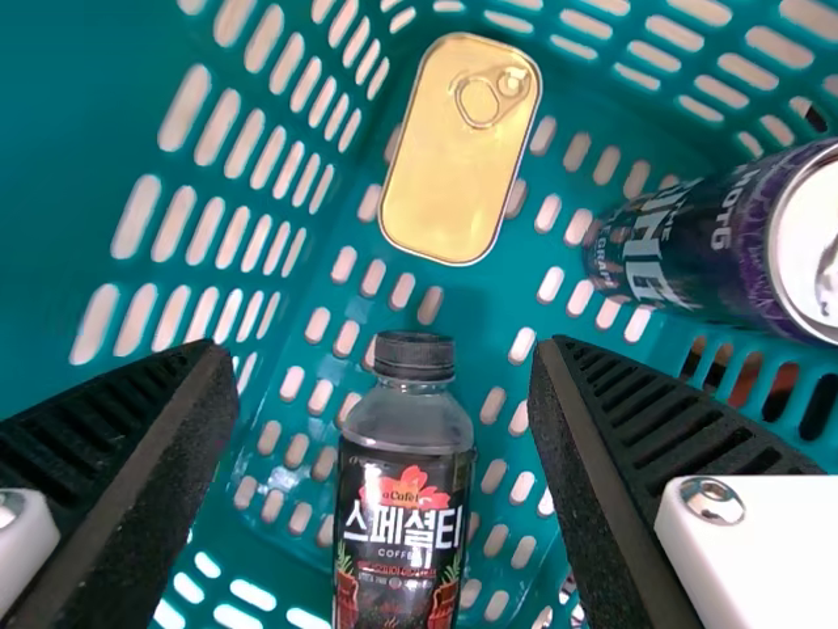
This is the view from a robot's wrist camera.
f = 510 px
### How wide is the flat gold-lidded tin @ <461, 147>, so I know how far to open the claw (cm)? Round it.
5 cm

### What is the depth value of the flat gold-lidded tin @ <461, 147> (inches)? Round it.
9 in

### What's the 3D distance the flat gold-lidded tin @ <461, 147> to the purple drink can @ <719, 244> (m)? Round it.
0.12 m

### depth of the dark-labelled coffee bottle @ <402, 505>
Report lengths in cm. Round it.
22 cm

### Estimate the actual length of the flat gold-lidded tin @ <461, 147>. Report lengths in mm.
102 mm

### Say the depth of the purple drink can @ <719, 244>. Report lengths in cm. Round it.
15 cm

